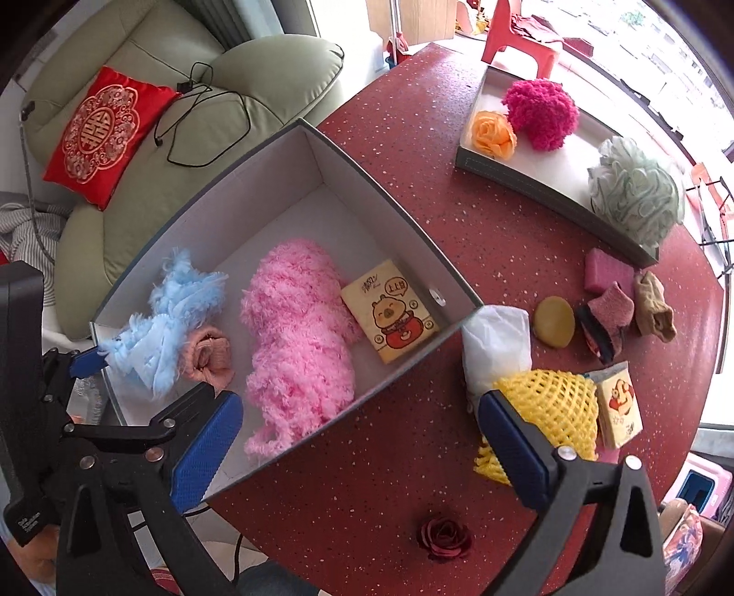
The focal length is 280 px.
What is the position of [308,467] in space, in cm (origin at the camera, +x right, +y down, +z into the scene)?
(-4.9, 14.7, 23.8)

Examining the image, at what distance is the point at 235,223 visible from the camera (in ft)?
0.807

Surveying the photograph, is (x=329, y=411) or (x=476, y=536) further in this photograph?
(x=476, y=536)

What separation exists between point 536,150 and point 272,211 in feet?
1.065

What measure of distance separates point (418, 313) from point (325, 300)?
7.5 centimetres

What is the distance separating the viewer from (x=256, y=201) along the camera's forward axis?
0.240 meters

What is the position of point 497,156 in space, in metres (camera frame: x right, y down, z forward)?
(0.156, -0.178, 0.257)

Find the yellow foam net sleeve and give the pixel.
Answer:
(548, 410)

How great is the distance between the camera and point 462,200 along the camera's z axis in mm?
264

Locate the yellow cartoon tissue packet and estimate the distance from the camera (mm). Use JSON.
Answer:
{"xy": [392, 316], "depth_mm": 226}

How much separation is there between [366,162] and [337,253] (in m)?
0.118

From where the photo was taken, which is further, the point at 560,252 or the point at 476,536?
the point at 560,252

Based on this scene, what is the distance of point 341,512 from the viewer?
0.742 ft

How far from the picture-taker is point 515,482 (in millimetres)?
72

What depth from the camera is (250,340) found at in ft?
0.861

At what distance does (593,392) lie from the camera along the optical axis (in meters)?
0.161

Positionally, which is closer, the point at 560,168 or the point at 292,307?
the point at 292,307

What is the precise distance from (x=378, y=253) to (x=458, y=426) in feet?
0.571

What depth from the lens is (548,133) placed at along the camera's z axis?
22.0cm
